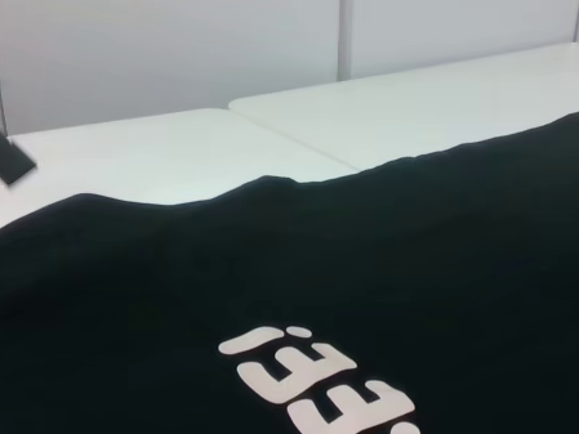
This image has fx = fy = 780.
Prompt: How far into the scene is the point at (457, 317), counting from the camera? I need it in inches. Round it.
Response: 17

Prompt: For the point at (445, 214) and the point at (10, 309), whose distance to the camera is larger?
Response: point at (445, 214)

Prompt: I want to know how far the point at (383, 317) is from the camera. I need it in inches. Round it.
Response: 17

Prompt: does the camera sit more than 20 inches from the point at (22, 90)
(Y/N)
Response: Y

